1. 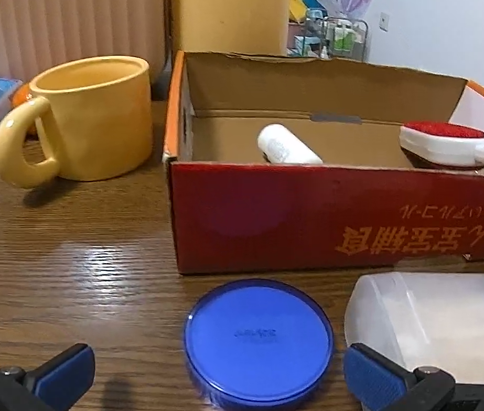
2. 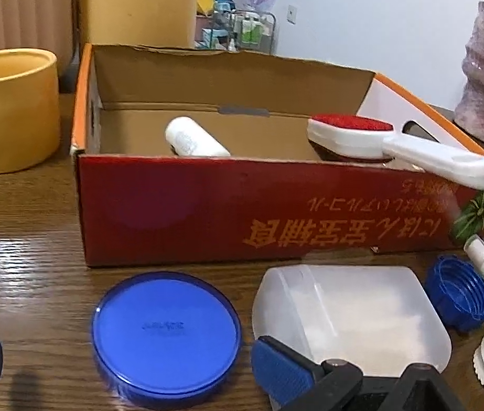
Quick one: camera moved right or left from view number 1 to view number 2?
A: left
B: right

B

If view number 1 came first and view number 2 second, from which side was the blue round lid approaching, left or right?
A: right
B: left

A

